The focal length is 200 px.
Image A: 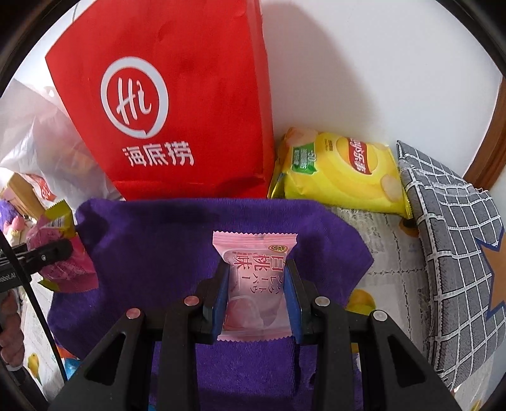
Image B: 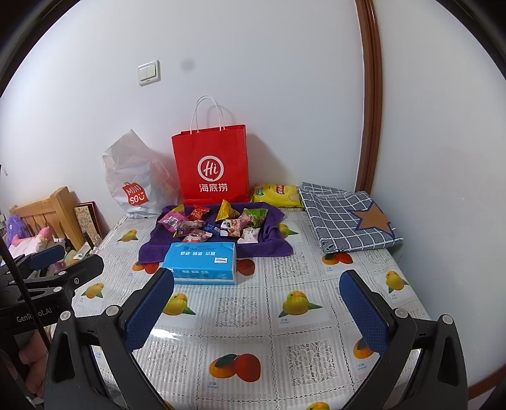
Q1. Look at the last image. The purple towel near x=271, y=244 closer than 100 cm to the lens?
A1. Yes

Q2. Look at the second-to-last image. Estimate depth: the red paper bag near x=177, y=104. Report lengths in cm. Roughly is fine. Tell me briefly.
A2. Roughly 13 cm from the viewpoint.

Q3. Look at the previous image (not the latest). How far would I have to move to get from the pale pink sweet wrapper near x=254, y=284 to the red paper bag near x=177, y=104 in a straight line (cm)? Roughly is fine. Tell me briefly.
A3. About 14 cm.

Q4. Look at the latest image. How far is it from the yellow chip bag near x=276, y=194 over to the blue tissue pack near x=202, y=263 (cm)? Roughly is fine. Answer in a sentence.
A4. The distance is about 38 cm.

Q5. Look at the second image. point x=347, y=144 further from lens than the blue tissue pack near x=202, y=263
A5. Yes

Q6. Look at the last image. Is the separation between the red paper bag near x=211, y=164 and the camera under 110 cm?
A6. Yes

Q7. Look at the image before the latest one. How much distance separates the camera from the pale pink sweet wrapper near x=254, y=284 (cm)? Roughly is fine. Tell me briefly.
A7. Roughly 11 cm from the viewpoint.

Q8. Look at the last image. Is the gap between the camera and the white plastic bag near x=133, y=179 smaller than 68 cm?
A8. Yes

